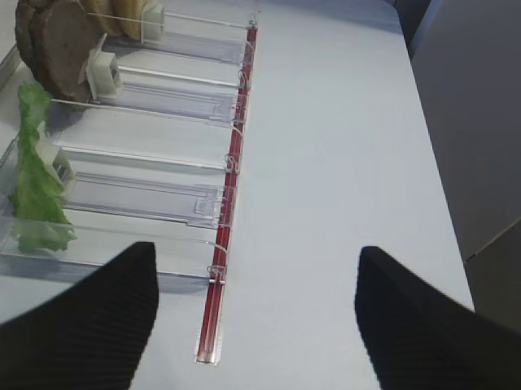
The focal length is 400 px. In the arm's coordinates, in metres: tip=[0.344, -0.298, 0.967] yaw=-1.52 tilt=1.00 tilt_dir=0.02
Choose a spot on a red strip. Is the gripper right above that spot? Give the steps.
Red strip: at (232, 162)
Where the gripper would land: (246, 372)
Offset right in the picture ≈ -0.017 m
Offset up in the picture ≈ 0.177 m
Picture right, in the arm's axes = (cos(yaw), sin(yaw)) = (cos(-1.52), sin(-1.52)) = (0.051, -0.999)
Picture up, in the arm's axes = (-sin(yaw), cos(yaw)) = (0.999, 0.051)
Move = offset right × picture right + offset up × picture up = -0.017 × (0.051, -0.999) + 0.177 × (0.999, 0.051) = (0.176, 0.026) m
Goal = tip + move = (0.344, -0.298) + (0.176, 0.026) = (0.520, -0.272) m
Length of the move = √(0.176² + 0.026²) = 0.178 m
Lined up (within 0.02 m)? 0.178 ≥ 0.02, so no
